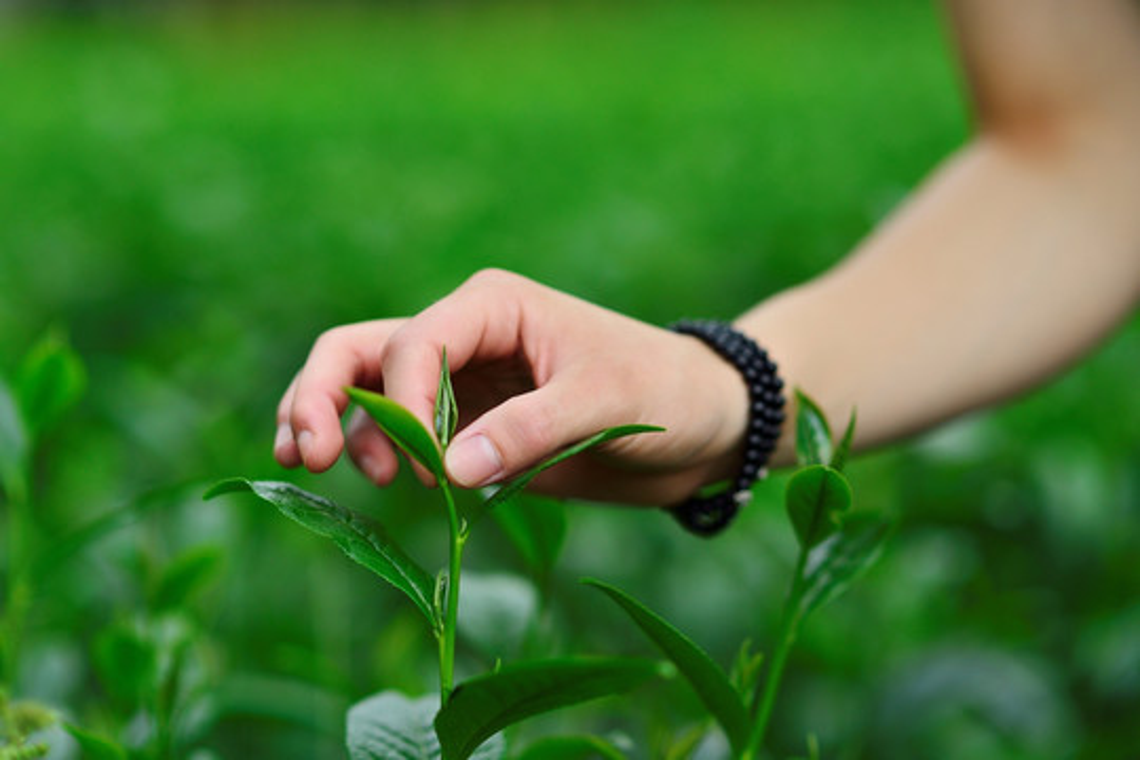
Q1. The plant stem near (450, 598) to the beaded bracelet near (756, 425), how far?
A1. They're about 0.251 m apart.

Q2. The green leaf near (345, 537) to point (1090, 478), how far?
A2. They're about 0.571 m apart.

Q3. Point (727, 385) to point (1136, 205), how far?
A3. They're about 0.271 m apart.

Q4. Given the plant stem near (450, 598) and the beaded bracelet, return the one closer to the camera.
A4. The plant stem is closest.

Q5. Quick one: depth of point (1090, 478)?
A5. Around 1.031 m.

Q6. What depth does the camera see the green leaf near (345, 537) at?
A6. Roughly 0.551 m.

